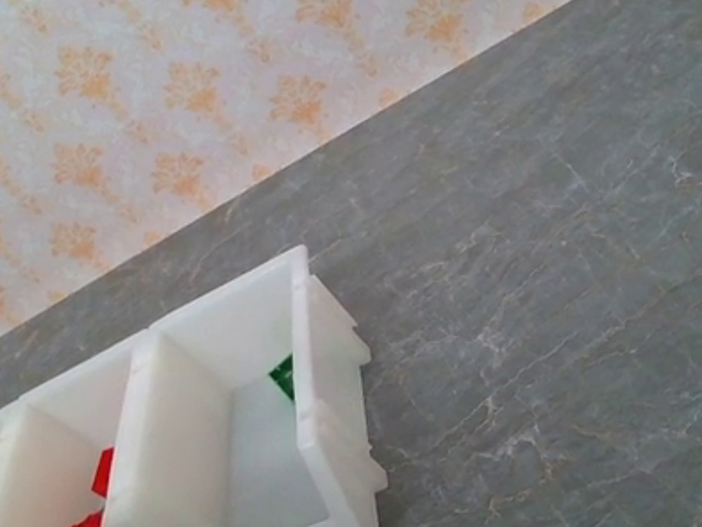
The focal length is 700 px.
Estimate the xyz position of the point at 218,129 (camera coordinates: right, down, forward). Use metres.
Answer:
(-0.124, -0.124, 0.666)

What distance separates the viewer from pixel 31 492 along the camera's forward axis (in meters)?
0.436

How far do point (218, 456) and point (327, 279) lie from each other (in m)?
0.153

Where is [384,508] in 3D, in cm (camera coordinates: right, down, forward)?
(1.8, 12.8, 35.5)

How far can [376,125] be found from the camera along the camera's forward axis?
62.1 centimetres

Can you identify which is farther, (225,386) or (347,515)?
(225,386)

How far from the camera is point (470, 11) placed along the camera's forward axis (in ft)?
2.004

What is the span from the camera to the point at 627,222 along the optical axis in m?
0.396

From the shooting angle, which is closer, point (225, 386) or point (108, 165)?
point (225, 386)

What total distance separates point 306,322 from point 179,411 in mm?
109

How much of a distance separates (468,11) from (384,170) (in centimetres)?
16.3

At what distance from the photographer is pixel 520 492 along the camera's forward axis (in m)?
0.322

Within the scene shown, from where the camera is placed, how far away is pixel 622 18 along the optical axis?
20.75 inches

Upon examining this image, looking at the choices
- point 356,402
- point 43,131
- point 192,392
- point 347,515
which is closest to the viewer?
point 347,515

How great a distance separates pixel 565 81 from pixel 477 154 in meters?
0.081

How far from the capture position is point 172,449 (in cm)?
39.0

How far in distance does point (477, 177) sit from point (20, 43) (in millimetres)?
406

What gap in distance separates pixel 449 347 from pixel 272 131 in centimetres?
34.0

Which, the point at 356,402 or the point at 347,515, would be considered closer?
the point at 347,515

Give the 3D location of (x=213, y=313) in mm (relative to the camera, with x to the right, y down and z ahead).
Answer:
(-85, 31, 428)

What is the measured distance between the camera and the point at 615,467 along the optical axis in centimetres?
30.6

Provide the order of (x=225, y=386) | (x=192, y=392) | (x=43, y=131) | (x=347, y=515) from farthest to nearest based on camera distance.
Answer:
1. (x=43, y=131)
2. (x=225, y=386)
3. (x=192, y=392)
4. (x=347, y=515)

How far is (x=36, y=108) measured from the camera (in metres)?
0.642
